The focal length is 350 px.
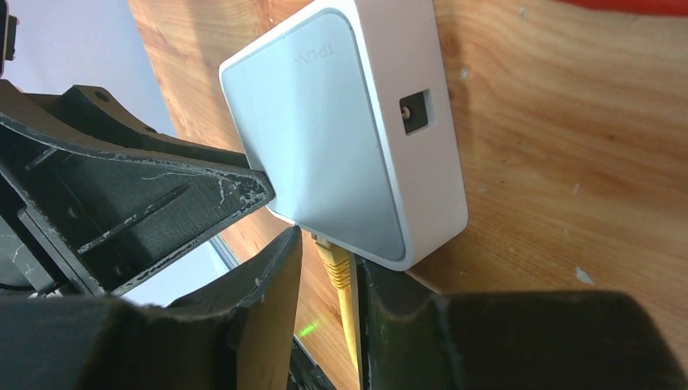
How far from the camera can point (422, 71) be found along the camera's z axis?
3.17 inches

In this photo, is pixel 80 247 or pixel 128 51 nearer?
pixel 80 247

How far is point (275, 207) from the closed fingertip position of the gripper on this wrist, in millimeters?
26

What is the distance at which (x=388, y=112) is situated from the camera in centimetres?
7.9

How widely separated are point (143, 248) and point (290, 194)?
0.070 meters

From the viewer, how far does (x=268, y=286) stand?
0.083 meters

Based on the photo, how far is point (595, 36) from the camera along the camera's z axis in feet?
0.186

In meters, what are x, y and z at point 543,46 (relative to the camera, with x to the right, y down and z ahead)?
(0.037, -0.027, 0.064)

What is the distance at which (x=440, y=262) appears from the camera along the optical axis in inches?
4.45

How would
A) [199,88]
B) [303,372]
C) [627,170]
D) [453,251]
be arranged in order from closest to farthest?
[627,170]
[453,251]
[199,88]
[303,372]

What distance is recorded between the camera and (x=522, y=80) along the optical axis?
0.069 meters

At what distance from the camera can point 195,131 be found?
0.340 m

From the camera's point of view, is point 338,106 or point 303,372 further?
point 303,372

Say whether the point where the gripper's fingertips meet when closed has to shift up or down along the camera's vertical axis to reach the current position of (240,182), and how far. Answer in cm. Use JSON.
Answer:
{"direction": "up", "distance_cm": 2.2}

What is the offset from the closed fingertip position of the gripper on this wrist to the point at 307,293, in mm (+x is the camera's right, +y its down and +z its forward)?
(-18, 54, 100)

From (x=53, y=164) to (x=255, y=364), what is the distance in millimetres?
130

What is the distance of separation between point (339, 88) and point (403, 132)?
0.066 ft

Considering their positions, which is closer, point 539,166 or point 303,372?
point 539,166

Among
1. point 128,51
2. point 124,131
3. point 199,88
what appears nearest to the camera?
point 124,131

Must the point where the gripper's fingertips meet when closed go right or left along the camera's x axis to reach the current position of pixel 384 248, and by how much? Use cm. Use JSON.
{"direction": "right", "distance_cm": 1.8}

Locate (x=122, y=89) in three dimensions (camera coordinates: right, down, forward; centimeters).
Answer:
(-27.2, -12.9, 43.1)

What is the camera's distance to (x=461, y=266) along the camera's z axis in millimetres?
105

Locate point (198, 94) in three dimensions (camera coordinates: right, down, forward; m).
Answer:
(-0.116, -0.080, 0.282)

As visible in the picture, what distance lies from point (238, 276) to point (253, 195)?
0.060 meters

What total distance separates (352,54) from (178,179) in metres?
0.100

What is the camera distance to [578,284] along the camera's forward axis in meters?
0.076

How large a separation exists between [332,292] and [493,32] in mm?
167
